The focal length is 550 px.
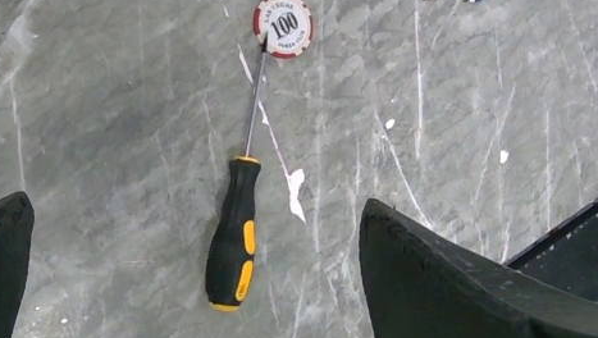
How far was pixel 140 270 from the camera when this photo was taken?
0.969 ft

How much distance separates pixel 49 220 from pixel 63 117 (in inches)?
2.12

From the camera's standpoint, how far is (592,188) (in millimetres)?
485

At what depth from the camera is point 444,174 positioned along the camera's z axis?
405 mm

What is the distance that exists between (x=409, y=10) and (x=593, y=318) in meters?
0.331

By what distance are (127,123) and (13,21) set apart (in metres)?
0.078

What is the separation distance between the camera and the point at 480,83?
1.375 ft

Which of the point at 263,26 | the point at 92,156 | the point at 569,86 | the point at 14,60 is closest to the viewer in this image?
the point at 14,60

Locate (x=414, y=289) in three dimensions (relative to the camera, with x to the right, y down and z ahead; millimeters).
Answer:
(22, 23, 112)

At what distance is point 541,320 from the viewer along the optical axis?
0.077m

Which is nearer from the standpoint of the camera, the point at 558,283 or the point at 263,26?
the point at 263,26

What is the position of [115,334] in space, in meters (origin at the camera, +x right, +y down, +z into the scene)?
(-0.099, 0.089, 0.290)

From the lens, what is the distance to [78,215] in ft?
0.910

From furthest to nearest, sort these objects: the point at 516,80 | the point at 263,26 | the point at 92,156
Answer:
the point at 516,80 > the point at 263,26 > the point at 92,156

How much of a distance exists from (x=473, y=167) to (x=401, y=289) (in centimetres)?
31.6

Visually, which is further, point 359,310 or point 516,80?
point 516,80

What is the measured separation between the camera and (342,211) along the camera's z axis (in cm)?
36.2

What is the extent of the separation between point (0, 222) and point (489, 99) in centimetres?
37.4

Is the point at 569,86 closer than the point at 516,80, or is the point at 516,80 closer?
the point at 516,80

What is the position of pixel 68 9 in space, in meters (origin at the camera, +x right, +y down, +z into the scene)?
(-0.120, -0.083, 0.270)

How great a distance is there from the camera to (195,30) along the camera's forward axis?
0.306 m

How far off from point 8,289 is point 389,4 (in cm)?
31.4

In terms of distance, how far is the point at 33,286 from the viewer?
0.267 metres
